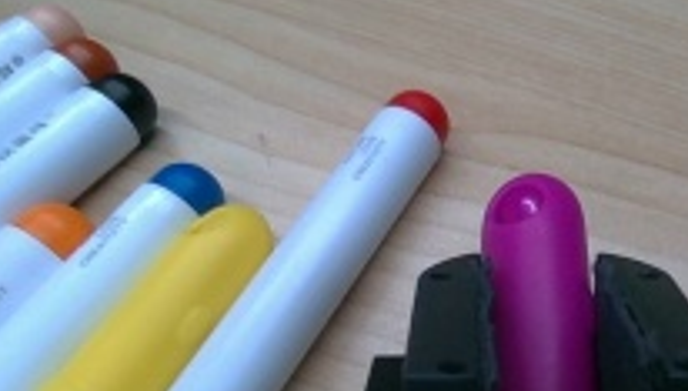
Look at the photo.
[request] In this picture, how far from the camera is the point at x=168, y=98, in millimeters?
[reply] about 180 millimeters
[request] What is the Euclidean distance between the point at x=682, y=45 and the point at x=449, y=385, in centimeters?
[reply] about 13.7 centimeters
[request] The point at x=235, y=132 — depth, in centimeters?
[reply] about 17.0 centimeters
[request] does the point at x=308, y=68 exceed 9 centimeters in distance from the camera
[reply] yes
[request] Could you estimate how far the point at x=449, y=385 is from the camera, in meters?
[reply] about 0.068 meters
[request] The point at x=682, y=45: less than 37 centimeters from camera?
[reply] yes
